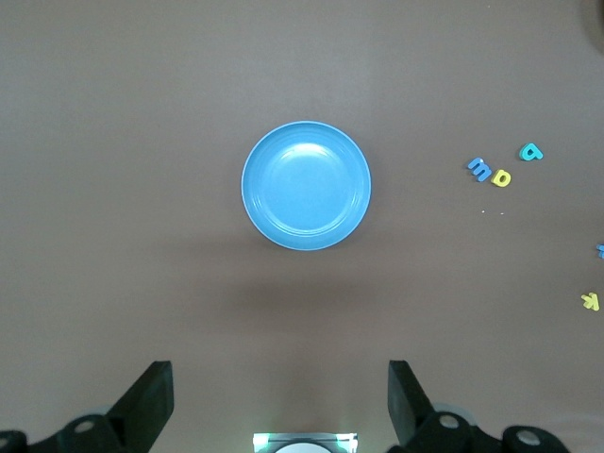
Quick check: width of the blue plate?
0.197 metres
what is distance of the blue plate to the camera
0.576 metres
